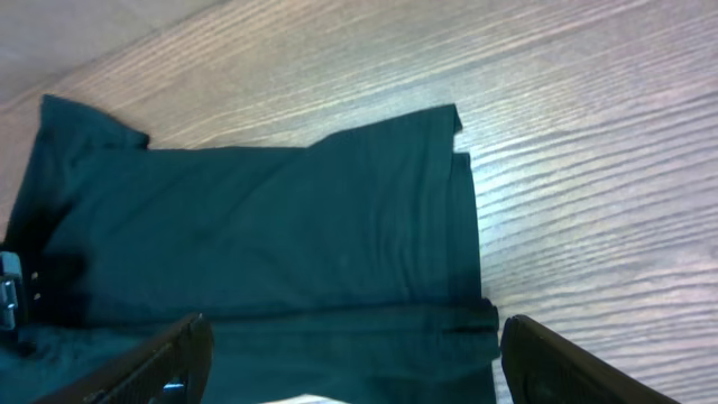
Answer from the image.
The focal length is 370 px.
How far should I advance the hand so its fingertips are level with the dark fabric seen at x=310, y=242 in centimetres? Leave out the unit. -> 22.5
For the dark fabric, what's the left/right correction for the gripper in centimetres? -> 4.5 left
